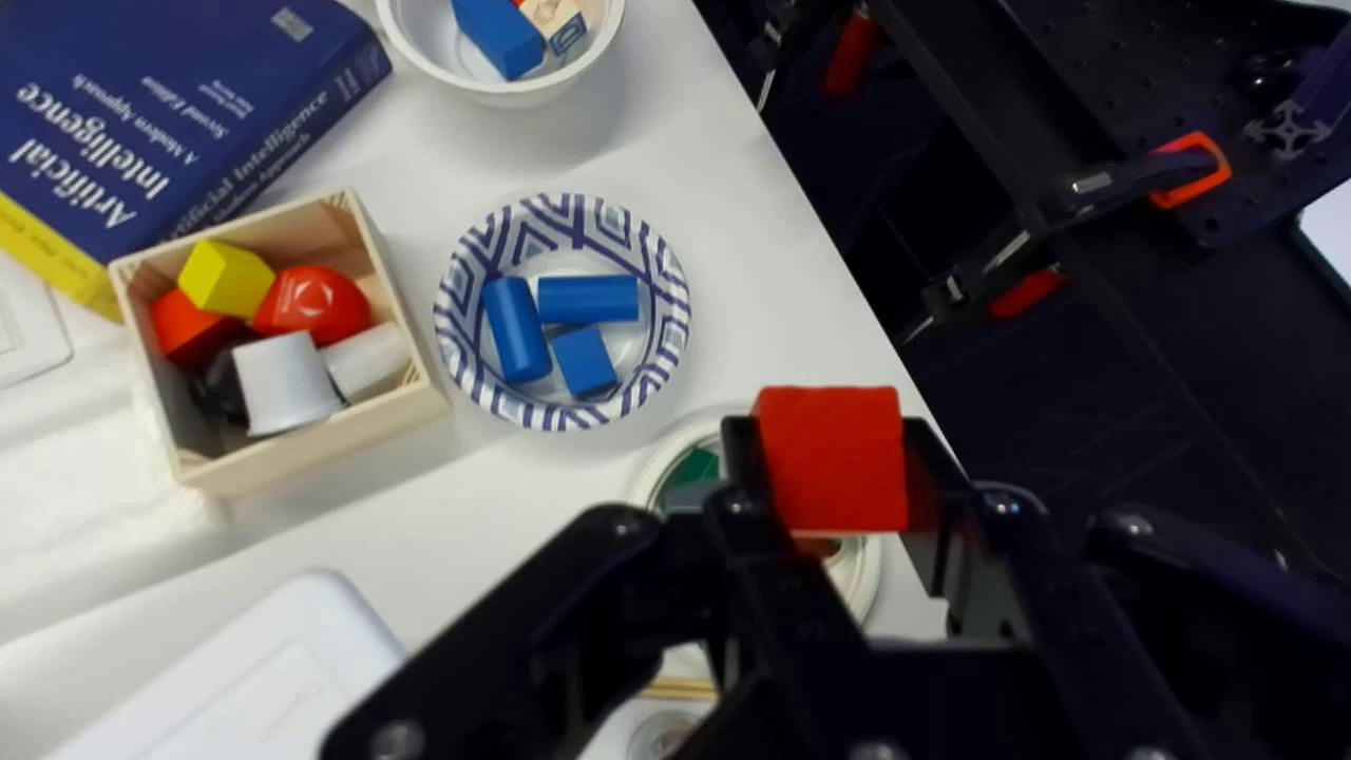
What does the patterned bowl at column 555, row 235 measure across (cm)? No need to be exact.
roughly 15cm

Pick the farther one: the white bowl at column 415, row 40 or the red block at column 832, row 429.
the white bowl

Estimate the camera's range to the patterned bowl at column 555, row 235. I need it in cm. No need to be exact.
roughly 49cm

